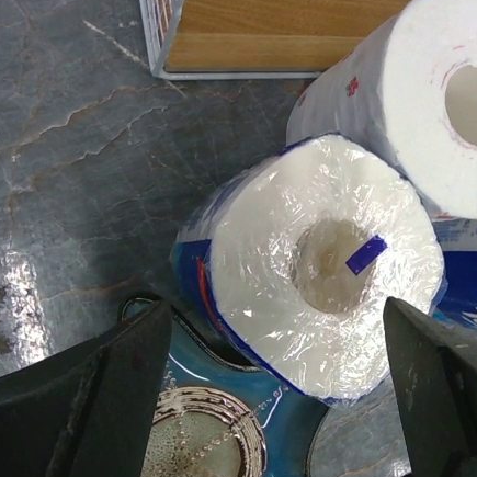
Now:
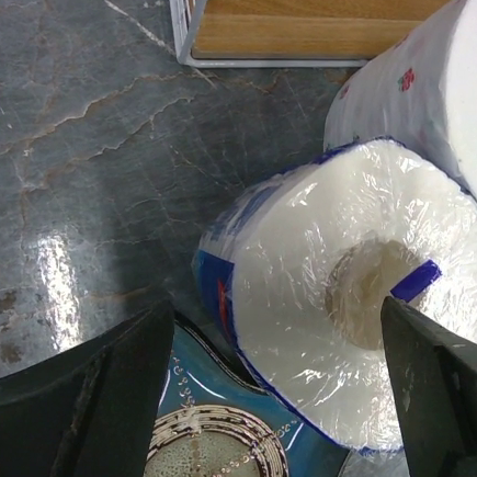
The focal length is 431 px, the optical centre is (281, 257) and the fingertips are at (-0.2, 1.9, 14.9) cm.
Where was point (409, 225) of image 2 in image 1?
[357, 206]
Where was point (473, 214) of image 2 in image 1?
[410, 196]
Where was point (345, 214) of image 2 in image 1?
[303, 196]
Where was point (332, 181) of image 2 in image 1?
[291, 169]
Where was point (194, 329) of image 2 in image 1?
[178, 315]
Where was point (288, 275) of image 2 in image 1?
[257, 248]
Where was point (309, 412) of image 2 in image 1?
[281, 367]
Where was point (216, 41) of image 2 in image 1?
[186, 56]
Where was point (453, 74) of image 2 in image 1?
[388, 80]
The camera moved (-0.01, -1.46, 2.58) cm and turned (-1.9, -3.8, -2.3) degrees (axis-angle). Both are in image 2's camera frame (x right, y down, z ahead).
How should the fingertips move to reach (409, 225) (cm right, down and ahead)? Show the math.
Match in image 1: (357, 206)
Lens distortion: small
With the camera's turn undone = (357, 206) rotated by (1.9, 3.8, 2.3) degrees = (390, 194)
Disparity in y = 194 − 225 = -31 px
Pixels from centre = 194 − 257 = -63 px
Depth = (focal length × move down − pixels from centre × move ahead) ÷ disparity = (431 × (-1.46) − (-63) × 2.58) ÷ (-31) = (-629.26 − (-162.54)) ÷ (-31) = -466.72 ÷ (-31) = 15.1 cm
Right of the camera = (x − centre x) × depth ÷ focal length = (409 − 281) × 15.1 ÷ 431 = 4.5 cm
Down from the camera = (y − centre y) × depth ÷ focal length = (225 − 257) × 15.1 ÷ 431 = -1.1 cm
Offset = (right, down, depth) − fingertips = (4.5, -1.1, 15.1) − (-0.2, 1.9, 14.9) = (4.7, -3.0, 0.2) cm
If I closed now, would that point be between the fingertips? no
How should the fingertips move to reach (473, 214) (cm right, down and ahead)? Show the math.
Match in image 1: (410, 196)
Lens distortion: small
With the camera's turn undone = (410, 196) rotated by (1.9, 3.8, 2.3) degrees = (445, 186)
Disparity in x = 445 − 473 = -28 px
Pixels from centre = 445 − 281 = 164 px
Depth = (focal length × move right − pixels from centre × move ahead) ÷ disparity = (431 × (-0.01) − 164 × 2.58) ÷ (-28) = (-4.31 − 423.12) ÷ (-28) = -427.43 ÷ (-28) = 15.3 cm
Right of the camera = (x − centre x) × depth ÷ focal length = (473 − 281) × 15.3 ÷ 431 = 6.8 cm
Down from the camera = (y − centre y) × depth ÷ focal length = (214 − 257) × 15.3 ÷ 431 = -1.5 cm
Offset = (right, down, depth) − fingertips = (6.8, -1.5, 15.3) − (-0.2, 1.9, 14.9) = (7.0, -3.4, 0.4) cm
If I closed now, would that point be between the fingertips? no
